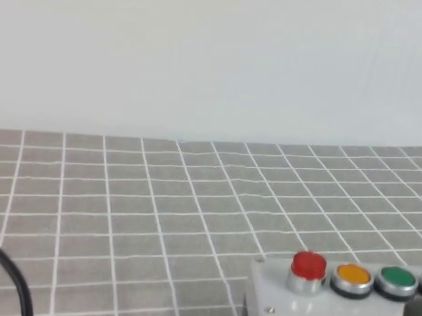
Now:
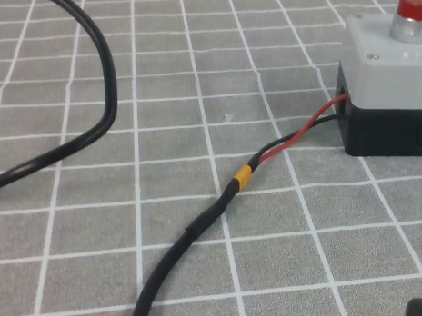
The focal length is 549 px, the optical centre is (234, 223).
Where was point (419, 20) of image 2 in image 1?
[309, 279]
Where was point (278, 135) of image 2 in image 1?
out of view
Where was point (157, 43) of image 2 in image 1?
[81, 246]
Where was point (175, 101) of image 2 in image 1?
out of view
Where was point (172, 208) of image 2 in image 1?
out of view
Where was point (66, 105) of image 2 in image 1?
out of view
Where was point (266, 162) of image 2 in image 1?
out of view
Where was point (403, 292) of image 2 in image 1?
out of view
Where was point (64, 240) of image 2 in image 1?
out of view
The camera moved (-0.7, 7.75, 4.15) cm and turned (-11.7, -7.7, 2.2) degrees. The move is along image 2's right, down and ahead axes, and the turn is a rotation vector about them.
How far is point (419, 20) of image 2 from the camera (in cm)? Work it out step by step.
Same point in image 1: (309, 279)
Lens distortion: small
With the camera's turn undone = (309, 279) rotated by (11.7, 7.7, -2.2) degrees = (386, 162)
Shift in y = 162 - 20 = 142 px
Pixels from centre = 162 - 223 = -61 px
Depth = (focal length * move down - pixels from centre * move ahead) / shift = (549 * 7.75 - (-61) * 4.15) / 142 = (4254.75 - (-253.15)) / 142 = 4507.9 / 142 = 31.7 cm
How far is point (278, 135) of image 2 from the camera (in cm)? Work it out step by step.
Same point in image 1: out of view, so can't triangulate
Depth ≈ 38.1 cm
